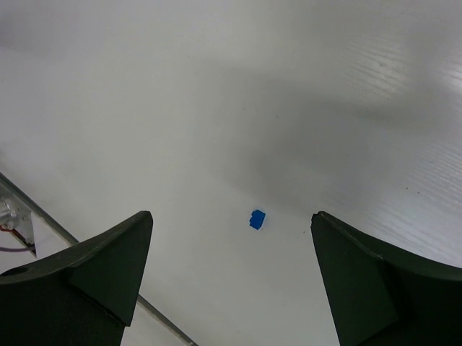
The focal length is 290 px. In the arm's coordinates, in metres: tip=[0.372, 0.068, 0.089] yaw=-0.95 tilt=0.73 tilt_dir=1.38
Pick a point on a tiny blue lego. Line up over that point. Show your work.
Tiny blue lego: pixel (257, 219)
Where the gripper would land: (298, 165)
Offset right in the picture ≈ -0.034 m
Offset up in the picture ≈ -0.058 m
Picture right, in the arm's axes = (cos(yaw), sin(yaw)) = (cos(-0.95), sin(-0.95)) = (0.582, -0.813)
Picture up, in the arm's axes = (-sin(yaw), cos(yaw)) = (0.813, 0.582)
Move = offset right × picture right + offset up × picture up = -0.034 × (0.582, -0.813) + (-0.058) × (0.813, 0.582) = (-0.067, -0.006) m
New position = tip + move = (0.372, 0.068) + (-0.067, -0.006) = (0.305, 0.062) m
Distance to move = √((-0.067)² + (-0.006)²) = 0.067 m
Lined up before moving (within 0.02 m)? 0.067 ≥ 0.02, so no
